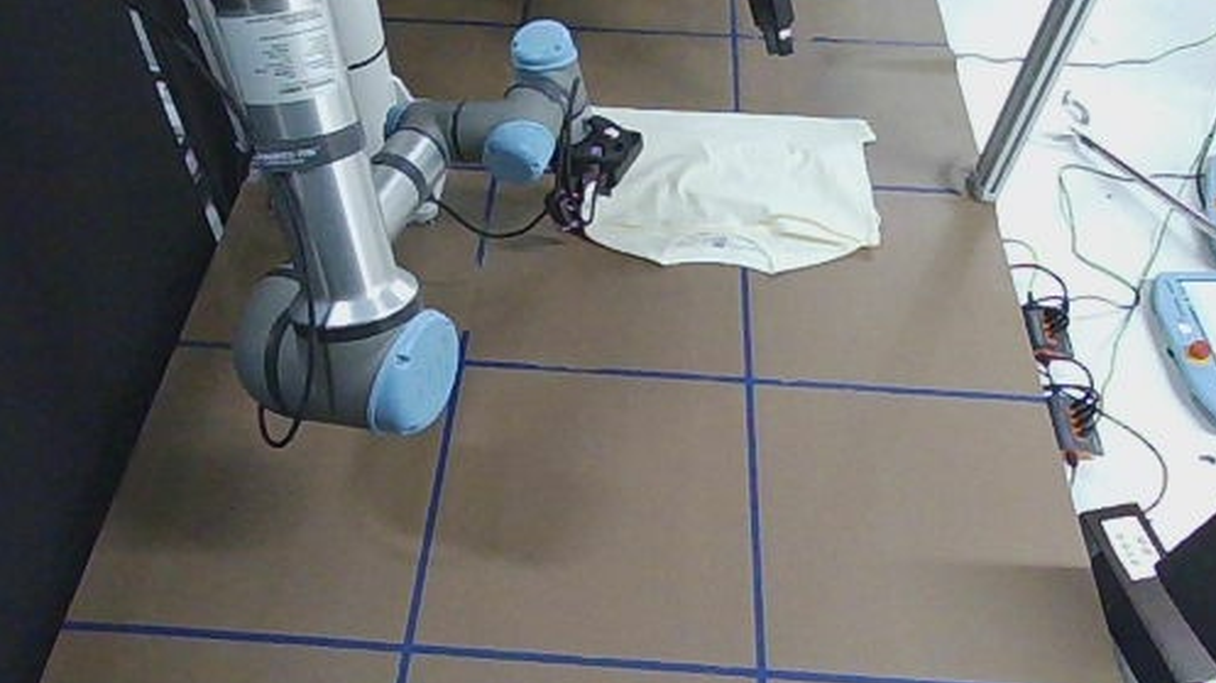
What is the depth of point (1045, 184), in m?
1.620
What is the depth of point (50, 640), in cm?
104.7
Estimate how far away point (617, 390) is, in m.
1.226
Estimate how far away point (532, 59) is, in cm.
106.8
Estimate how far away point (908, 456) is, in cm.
116.9
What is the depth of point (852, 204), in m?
1.408
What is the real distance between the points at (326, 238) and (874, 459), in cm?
75.5
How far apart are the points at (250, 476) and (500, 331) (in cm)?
38.6
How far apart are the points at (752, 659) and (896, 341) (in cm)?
52.4
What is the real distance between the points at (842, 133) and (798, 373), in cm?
50.2
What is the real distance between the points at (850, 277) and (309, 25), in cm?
91.4
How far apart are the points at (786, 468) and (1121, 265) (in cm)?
78.6
